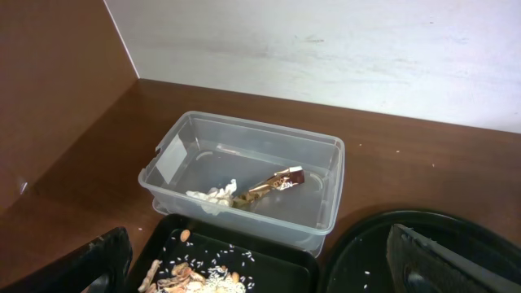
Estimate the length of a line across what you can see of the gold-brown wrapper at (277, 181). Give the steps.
Real size ≈ 13.9 cm
Opposite edges: (233, 199), (303, 172)
Apparent size = √((303 - 233)² + (199 - 172)²) = 75 px
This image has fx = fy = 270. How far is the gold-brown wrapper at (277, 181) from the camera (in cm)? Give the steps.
Depth = focal length · real size / apparent size = 270 · 13.9 / 75 = 50.0 cm
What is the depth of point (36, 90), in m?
0.537
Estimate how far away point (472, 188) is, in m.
0.506
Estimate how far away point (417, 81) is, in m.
0.576
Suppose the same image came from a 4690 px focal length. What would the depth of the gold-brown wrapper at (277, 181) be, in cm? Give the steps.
Depth = focal length · real size / apparent size = 4690 · 13.9 / 75 = 869.2 cm
